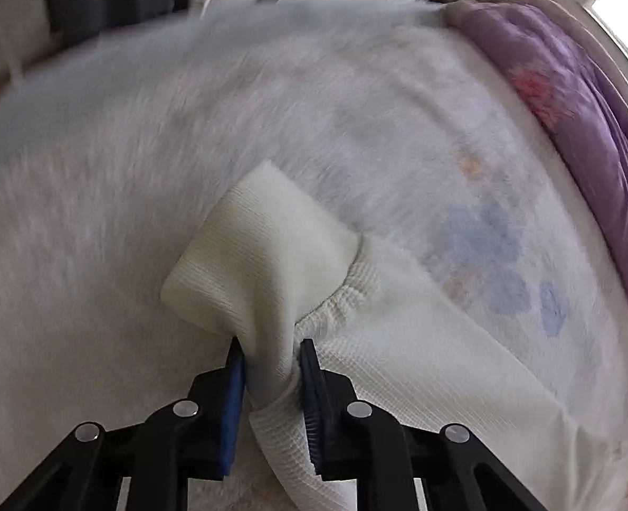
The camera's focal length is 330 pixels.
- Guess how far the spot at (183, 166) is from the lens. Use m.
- About 0.154 m
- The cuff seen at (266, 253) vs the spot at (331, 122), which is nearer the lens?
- The cuff seen at (266, 253)
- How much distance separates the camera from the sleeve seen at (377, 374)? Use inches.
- About 5.5 in
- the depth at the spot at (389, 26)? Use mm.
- About 275 mm
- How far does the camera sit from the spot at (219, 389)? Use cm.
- About 8.6 cm
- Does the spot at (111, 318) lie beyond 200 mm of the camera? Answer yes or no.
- No
